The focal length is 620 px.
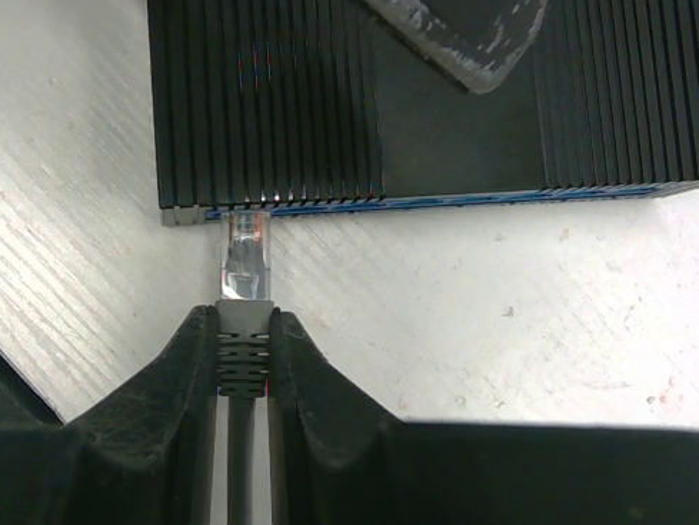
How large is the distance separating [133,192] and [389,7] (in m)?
0.10

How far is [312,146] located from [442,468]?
4.45 inches

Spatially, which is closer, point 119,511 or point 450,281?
point 119,511

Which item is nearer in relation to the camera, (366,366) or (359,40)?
(359,40)

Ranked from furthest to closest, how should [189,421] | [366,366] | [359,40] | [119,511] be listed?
1. [366,366]
2. [359,40]
3. [189,421]
4. [119,511]

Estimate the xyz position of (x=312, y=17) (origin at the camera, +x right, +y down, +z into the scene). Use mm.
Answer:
(-9, -55, 140)

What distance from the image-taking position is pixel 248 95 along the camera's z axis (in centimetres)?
13.5

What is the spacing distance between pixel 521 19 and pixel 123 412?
0.245 ft

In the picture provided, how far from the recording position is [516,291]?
180 mm

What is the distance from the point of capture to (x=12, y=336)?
0.480 ft

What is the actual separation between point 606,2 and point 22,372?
0.17 m

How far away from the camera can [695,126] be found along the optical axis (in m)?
0.16

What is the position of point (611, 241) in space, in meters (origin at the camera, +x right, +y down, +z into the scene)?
(0.073, -0.006, 0.188)

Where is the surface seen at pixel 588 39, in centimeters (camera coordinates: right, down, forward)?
(5.7, -5.4, 15.7)

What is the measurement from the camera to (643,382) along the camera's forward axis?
0.622 feet

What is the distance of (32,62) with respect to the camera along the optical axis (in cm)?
14.8

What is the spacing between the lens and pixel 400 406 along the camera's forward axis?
0.17 m

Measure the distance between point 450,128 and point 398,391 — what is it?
0.07 meters

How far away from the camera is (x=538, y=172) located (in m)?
0.15

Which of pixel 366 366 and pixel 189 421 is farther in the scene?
pixel 366 366

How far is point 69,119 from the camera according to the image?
0.15 metres

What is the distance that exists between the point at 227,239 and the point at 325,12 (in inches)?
2.22

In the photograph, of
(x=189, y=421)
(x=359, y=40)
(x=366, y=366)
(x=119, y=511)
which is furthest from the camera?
(x=366, y=366)
